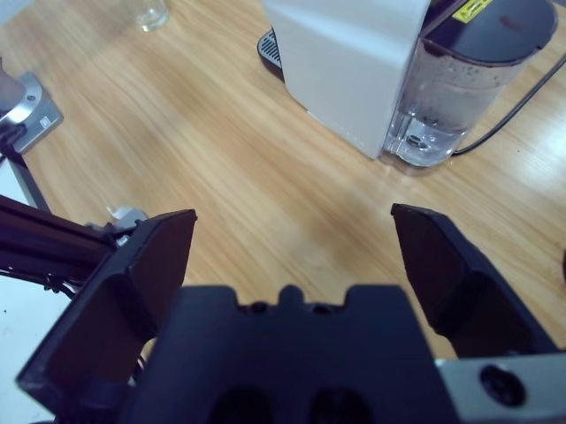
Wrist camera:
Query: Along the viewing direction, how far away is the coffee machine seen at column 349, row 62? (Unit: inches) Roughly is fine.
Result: approximately 10 inches
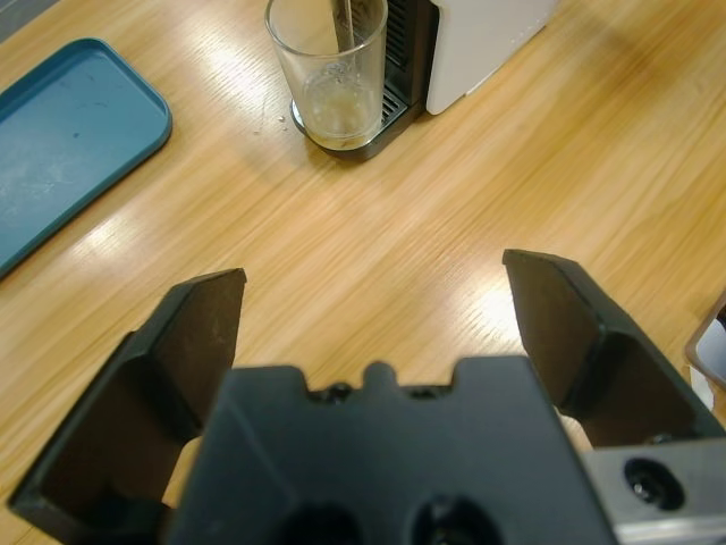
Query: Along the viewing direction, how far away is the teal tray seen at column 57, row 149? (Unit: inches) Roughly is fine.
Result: approximately 12 inches
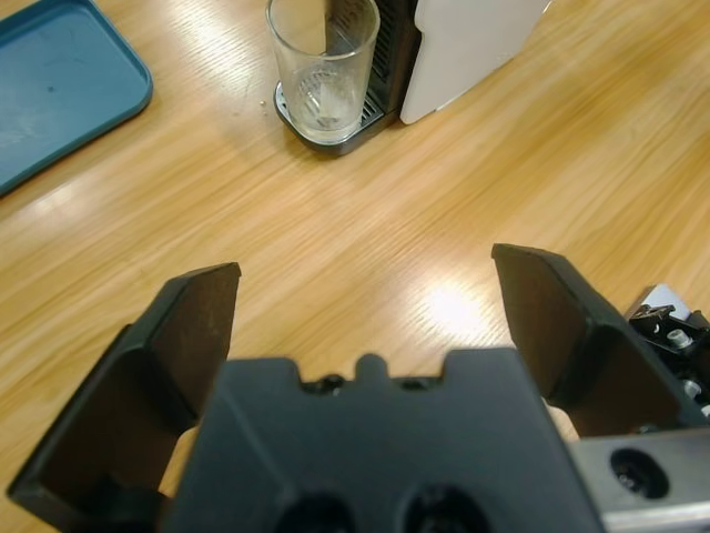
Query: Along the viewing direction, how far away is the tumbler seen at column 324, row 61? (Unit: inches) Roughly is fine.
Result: approximately 8 inches
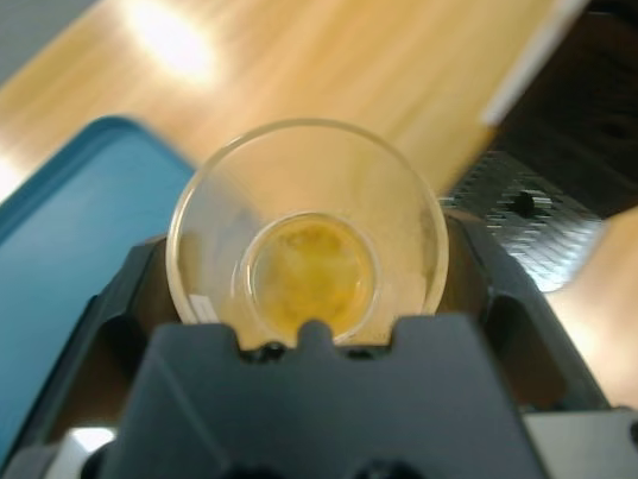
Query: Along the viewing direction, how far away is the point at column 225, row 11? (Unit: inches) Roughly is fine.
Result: approximately 11 inches
